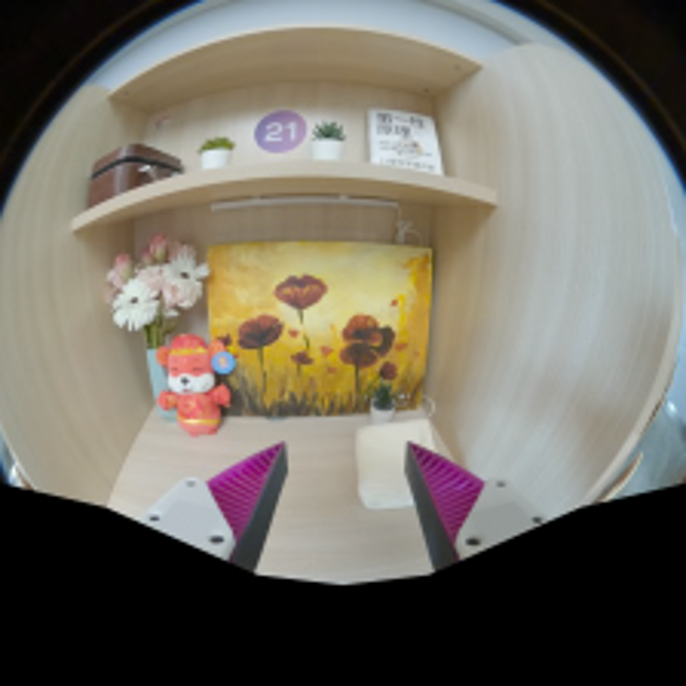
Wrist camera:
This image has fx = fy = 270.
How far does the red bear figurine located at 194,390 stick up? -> 20.5 centimeters
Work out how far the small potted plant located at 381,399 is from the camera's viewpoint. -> 57.8 centimeters
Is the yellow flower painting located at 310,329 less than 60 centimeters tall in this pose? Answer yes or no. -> Yes
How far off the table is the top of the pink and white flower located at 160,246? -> 42.5 centimeters
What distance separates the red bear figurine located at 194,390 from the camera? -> 47.8 centimeters
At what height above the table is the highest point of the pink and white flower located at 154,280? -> 36.6 centimeters
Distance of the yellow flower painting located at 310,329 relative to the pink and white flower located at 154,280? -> 34.1 centimeters
